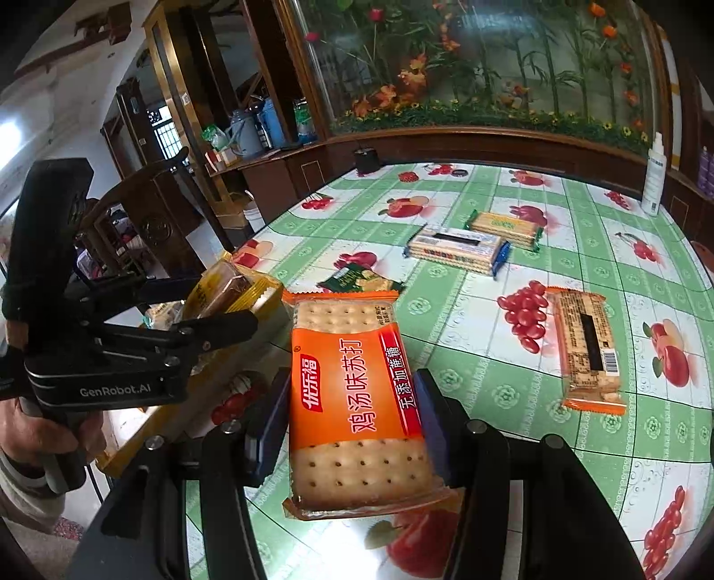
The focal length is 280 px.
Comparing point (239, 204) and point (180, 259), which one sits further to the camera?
point (239, 204)

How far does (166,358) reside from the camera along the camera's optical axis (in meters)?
0.091

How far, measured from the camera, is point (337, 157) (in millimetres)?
1346

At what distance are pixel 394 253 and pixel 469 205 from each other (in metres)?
0.171

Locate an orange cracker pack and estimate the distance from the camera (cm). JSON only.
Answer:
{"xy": [353, 393], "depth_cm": 10.7}

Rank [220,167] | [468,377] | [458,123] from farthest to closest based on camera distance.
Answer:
[220,167]
[458,123]
[468,377]

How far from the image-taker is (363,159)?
59.1cm

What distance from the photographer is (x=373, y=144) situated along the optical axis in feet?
3.949

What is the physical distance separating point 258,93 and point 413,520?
2.122 metres

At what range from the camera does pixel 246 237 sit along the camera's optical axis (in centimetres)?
209.1

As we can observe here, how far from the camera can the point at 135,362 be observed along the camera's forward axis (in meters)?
0.081

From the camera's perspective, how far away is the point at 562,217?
1.040 feet

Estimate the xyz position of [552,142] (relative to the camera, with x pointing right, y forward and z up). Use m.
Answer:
(0.812, 0.767, 0.649)

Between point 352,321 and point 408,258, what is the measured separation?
20.9 centimetres

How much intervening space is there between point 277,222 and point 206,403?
35.4cm

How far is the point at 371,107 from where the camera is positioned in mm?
1112

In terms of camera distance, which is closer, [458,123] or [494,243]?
[494,243]

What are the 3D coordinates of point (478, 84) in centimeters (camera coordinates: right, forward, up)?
(54.0, 82.3, 94.4)
